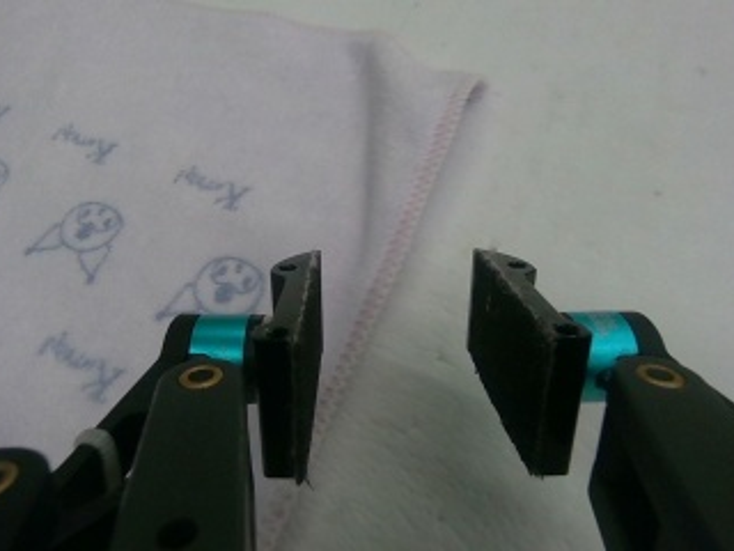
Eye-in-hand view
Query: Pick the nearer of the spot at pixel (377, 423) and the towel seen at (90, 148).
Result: the spot at pixel (377, 423)
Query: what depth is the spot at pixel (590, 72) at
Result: 164 millimeters
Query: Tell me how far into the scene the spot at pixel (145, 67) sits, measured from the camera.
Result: 187 millimeters
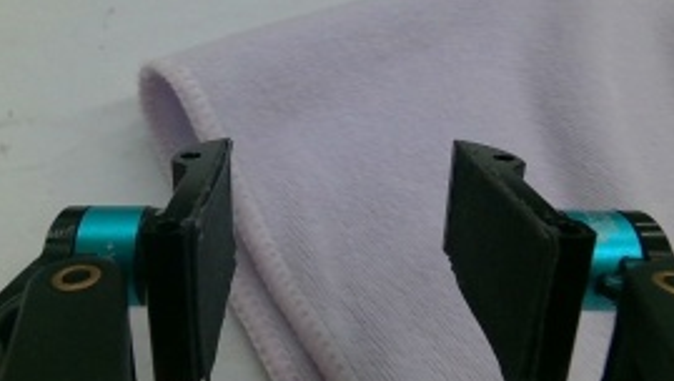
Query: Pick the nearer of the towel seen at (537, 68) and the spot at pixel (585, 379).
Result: the spot at pixel (585, 379)
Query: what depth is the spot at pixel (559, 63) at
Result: 200 millimeters
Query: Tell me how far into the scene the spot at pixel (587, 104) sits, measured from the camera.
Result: 196 millimeters
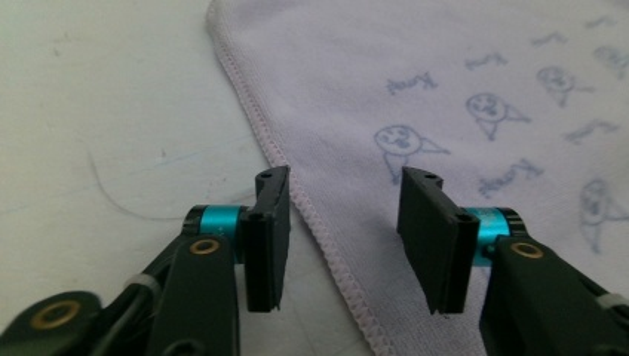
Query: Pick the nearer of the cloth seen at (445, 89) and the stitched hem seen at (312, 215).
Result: the stitched hem
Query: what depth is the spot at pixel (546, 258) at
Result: 65 millimeters
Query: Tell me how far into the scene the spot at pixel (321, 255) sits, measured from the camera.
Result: 105 millimeters
